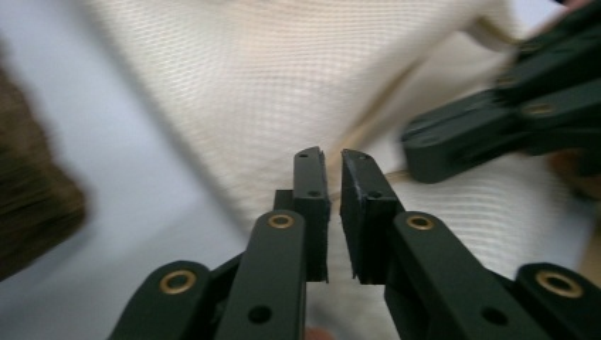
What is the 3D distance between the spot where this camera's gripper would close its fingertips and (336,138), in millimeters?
40

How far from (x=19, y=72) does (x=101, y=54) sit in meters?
0.03

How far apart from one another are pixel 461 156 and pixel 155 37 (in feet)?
0.53

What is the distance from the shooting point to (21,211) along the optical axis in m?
0.08

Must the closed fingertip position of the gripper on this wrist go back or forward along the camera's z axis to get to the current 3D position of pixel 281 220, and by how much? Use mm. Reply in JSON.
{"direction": "back", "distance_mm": 36}

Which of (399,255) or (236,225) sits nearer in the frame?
(399,255)

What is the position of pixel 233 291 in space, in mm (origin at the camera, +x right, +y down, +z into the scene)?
(-12, 21, 53)

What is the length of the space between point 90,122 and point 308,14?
0.444 feet

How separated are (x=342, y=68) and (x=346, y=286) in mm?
112

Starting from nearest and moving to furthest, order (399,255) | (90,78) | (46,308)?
1. (399,255)
2. (46,308)
3. (90,78)

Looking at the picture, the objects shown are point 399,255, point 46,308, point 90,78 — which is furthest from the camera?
point 90,78

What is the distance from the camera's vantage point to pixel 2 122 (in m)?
0.07

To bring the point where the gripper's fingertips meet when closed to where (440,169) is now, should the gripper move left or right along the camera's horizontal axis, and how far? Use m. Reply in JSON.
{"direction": "right", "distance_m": 0.044}

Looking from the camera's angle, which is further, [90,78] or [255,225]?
[90,78]

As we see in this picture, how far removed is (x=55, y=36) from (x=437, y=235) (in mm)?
191

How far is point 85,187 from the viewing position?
4.60 inches

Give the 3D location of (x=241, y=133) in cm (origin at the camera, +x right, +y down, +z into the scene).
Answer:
(-2.7, -1.7, 14.2)

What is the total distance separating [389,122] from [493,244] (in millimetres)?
76

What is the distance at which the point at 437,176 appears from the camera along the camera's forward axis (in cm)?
12.1

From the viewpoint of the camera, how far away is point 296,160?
0.322 feet

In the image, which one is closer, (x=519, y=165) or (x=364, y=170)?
(x=364, y=170)

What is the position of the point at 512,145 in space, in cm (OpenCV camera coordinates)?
(7.5, -0.9, 10.8)

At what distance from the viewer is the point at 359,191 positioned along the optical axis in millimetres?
81

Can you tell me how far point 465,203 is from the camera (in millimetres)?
145

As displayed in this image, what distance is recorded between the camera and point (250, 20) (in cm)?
18.5

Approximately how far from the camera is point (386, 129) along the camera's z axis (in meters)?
0.16

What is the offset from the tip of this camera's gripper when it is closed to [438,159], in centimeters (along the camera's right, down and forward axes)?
(4.2, -0.6, 0.3)
